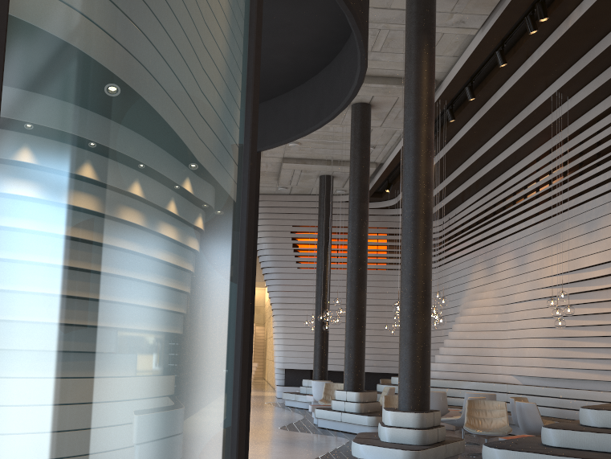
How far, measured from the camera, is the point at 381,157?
1735 cm

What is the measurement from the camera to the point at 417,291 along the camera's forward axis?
8.35 metres

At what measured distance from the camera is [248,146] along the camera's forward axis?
5.87ft

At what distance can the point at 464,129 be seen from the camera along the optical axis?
46.8ft

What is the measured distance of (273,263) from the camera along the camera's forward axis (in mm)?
21500

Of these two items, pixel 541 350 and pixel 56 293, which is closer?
pixel 56 293

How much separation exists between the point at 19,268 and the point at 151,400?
1.31 feet

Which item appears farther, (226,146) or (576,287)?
(576,287)

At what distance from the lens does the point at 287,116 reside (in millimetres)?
3889

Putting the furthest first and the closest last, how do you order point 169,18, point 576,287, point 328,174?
point 328,174 > point 576,287 > point 169,18

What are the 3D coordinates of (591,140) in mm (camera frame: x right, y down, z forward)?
(4624, -1429, 11779)

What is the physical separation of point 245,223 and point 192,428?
20.1 inches

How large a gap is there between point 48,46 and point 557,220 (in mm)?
12179

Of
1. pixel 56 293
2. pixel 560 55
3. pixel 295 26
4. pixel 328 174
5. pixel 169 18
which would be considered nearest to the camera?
pixel 56 293

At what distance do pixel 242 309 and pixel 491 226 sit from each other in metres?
14.9

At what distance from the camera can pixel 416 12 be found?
29.5ft

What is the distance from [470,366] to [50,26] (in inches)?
578

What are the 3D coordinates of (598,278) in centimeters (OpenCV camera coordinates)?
(461, 78, 1130)

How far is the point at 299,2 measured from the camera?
295 centimetres

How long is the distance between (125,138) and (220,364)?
57 centimetres

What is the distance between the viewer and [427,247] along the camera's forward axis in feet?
27.8

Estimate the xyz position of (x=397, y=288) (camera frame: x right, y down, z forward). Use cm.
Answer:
(269, 176, 2089)

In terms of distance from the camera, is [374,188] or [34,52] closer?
[34,52]
